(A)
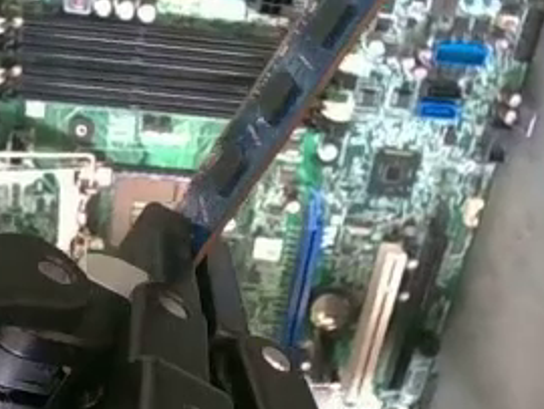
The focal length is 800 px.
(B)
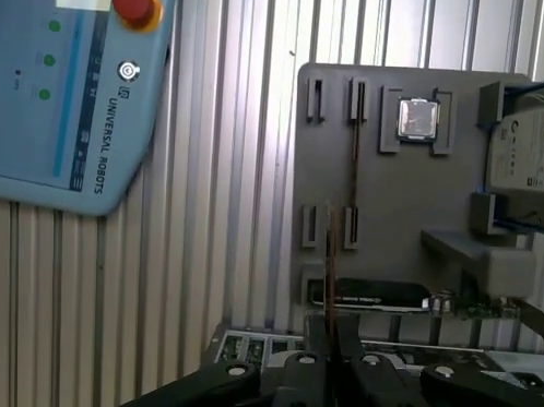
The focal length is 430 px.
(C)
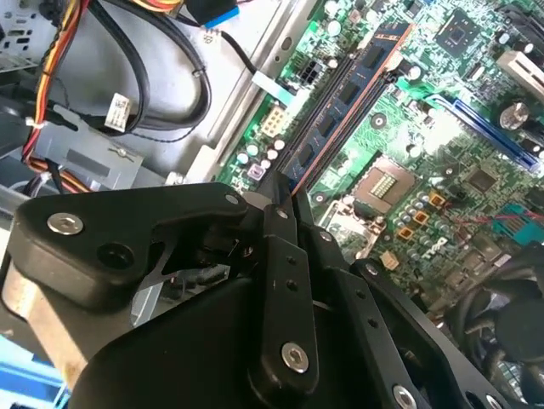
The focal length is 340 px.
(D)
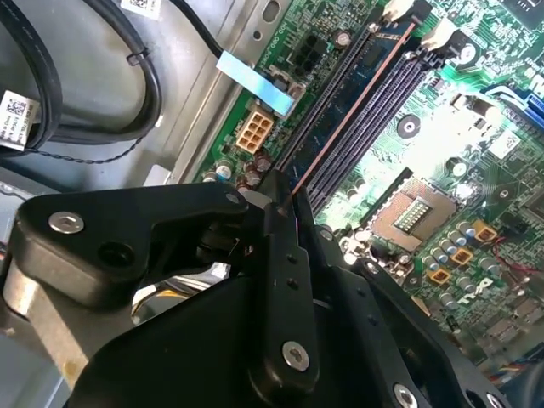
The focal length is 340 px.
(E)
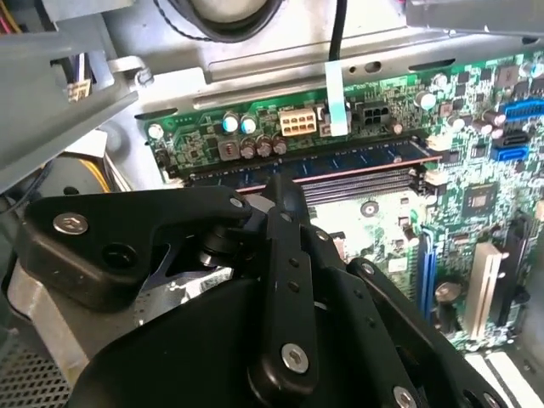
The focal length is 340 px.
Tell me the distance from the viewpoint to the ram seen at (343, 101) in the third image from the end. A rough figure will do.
0.15 m or so.
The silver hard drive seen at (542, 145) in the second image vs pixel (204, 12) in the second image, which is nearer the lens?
The silver hard drive seen at (542, 145) in the second image, it seems.
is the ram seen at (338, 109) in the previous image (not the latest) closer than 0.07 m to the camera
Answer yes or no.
No
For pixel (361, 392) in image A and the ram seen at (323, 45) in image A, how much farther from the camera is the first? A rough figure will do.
Around 0.27 m, I think.
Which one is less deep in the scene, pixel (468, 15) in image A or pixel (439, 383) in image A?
Pixel (468, 15) in image A.
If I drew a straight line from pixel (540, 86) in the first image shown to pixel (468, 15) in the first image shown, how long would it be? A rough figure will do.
Straight line: 0.04 m.
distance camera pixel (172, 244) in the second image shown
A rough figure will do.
Around 0.40 m.
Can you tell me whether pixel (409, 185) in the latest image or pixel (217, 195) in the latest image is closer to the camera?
It looks like pixel (217, 195) in the latest image is nearer.
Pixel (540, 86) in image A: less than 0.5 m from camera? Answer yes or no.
Yes
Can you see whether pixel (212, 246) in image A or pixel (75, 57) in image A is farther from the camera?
Probably pixel (75, 57) in image A.
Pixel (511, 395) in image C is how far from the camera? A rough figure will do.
Around 0.21 m.
